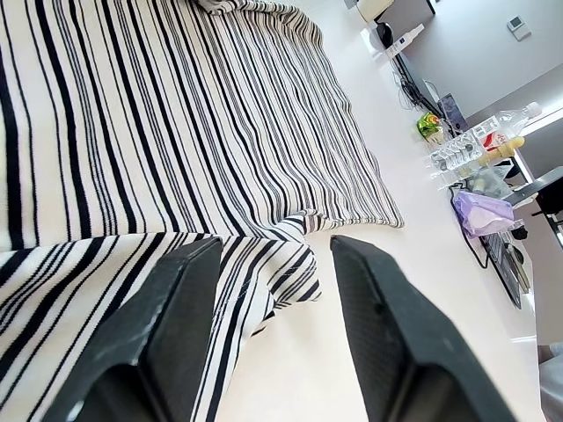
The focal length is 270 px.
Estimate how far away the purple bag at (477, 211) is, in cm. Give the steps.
Physical size ≈ 11.7 cm
Opposite edges: (460, 215), (510, 205)
Size in the image = √((510 - 460)² + (215 - 205)²) = 51 px
Distance from the camera = focal length × physical size / size in the image = 270 × 11.7 / 51 = 61.9 cm
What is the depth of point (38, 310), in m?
0.086
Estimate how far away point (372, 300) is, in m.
0.065
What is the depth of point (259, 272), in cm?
15.5
